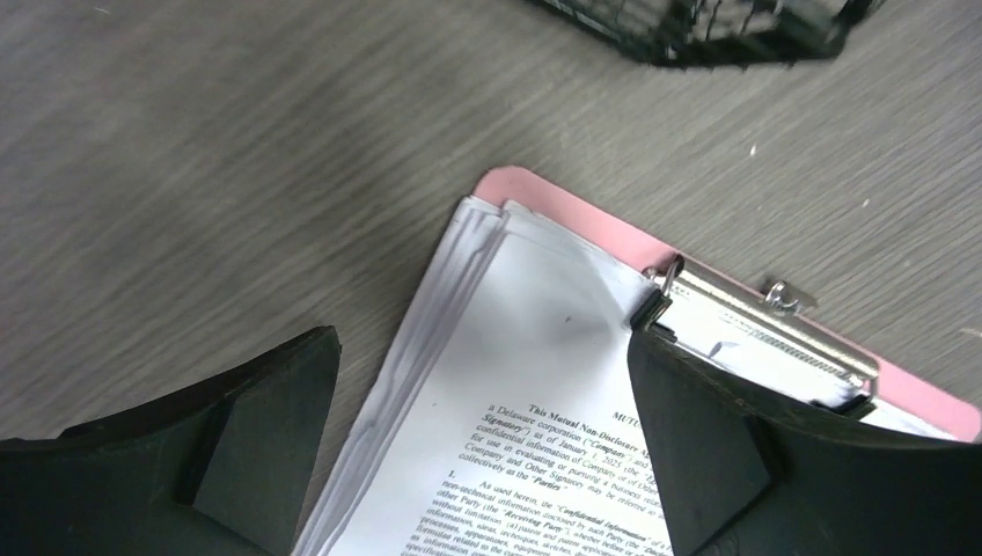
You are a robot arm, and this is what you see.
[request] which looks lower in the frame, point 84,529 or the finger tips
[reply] point 84,529
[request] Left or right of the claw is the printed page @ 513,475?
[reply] right
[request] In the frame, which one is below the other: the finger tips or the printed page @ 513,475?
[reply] the printed page @ 513,475
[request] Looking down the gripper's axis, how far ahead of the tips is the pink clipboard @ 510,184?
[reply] 3.4 centimeters
